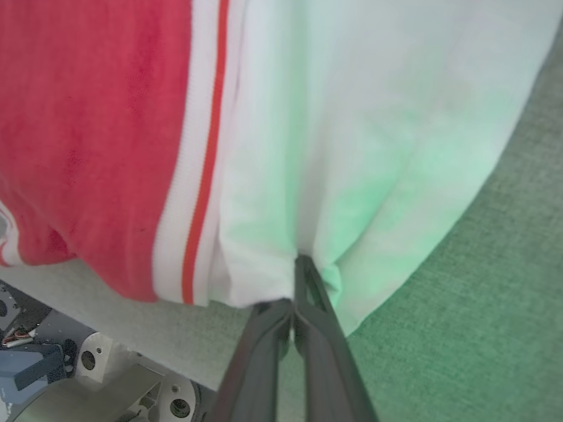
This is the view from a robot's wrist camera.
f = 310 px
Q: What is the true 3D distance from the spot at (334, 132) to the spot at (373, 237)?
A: Around 3.0 cm, point to point.
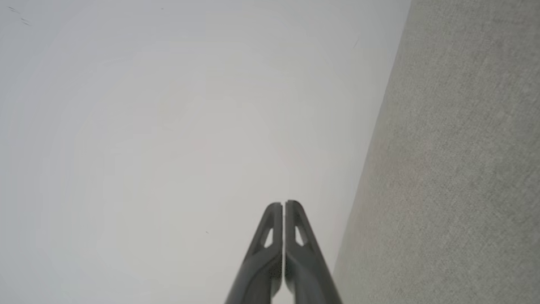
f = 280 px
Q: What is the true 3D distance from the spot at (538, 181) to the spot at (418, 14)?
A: Around 22.4 cm, point to point.
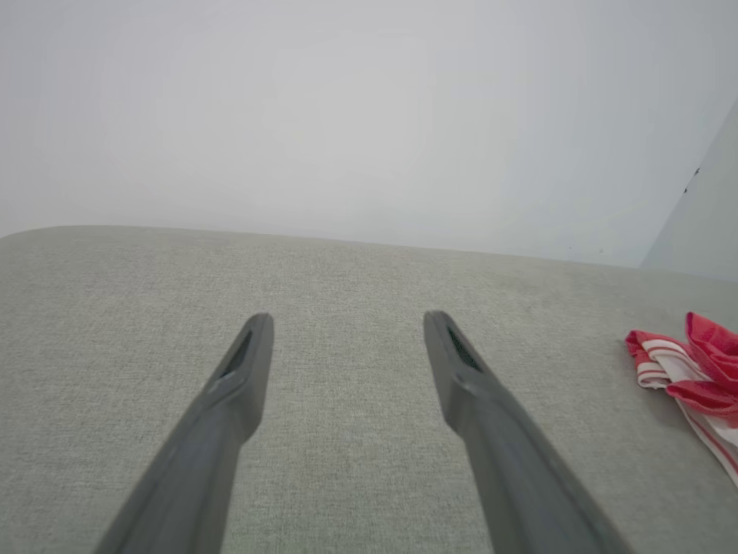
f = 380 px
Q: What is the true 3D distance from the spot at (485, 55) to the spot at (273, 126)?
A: Around 32.0 cm, point to point.
